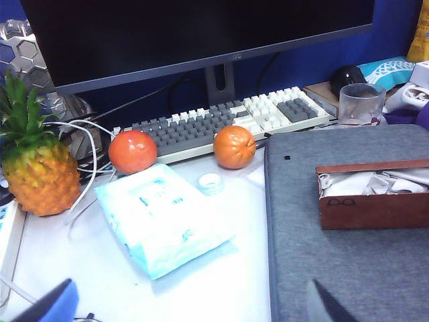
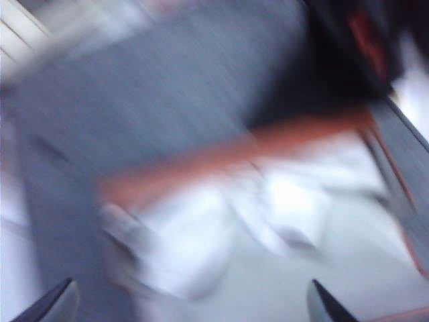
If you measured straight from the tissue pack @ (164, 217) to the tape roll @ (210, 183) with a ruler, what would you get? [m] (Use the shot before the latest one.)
Roughly 0.122 metres in a straight line.
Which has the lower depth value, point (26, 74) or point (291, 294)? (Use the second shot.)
Point (291, 294), by the look of it.
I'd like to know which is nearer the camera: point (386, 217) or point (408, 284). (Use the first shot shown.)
Should be point (408, 284).
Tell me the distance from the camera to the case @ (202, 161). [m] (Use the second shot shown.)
It's about 0.173 metres away.
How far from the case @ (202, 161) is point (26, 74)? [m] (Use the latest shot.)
Close to 0.186 metres.
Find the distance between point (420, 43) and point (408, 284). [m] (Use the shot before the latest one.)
Approximately 0.664 metres.
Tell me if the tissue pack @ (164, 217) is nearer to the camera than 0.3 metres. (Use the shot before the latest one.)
no
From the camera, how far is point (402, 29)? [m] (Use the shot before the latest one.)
About 0.790 metres from the camera.
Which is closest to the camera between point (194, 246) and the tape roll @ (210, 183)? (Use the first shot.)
Point (194, 246) is the nearer one.
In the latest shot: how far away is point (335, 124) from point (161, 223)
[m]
Looks like 0.114 metres.
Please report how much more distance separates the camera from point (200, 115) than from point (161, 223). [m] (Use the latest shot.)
0.042 metres farther.
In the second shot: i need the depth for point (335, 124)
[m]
Close to 0.169 metres.
